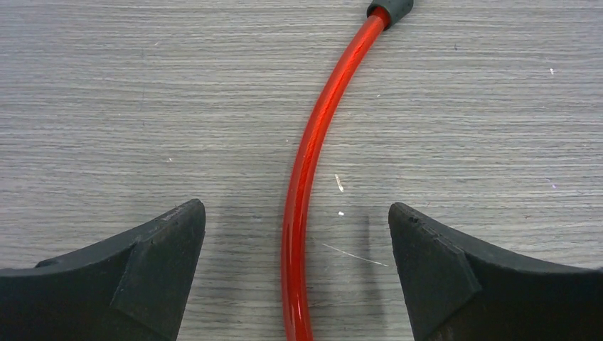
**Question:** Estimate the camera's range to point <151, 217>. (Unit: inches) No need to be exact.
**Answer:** 7

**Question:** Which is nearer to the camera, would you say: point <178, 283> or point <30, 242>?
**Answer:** point <178, 283>

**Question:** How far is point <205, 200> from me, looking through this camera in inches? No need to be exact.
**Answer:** 7

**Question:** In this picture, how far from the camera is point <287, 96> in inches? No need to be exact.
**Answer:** 8

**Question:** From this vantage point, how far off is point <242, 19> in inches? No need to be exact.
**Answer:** 8

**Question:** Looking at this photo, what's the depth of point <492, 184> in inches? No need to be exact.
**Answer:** 7

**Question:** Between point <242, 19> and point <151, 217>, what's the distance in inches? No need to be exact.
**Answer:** 6

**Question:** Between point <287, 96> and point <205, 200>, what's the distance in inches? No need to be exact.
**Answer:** 3

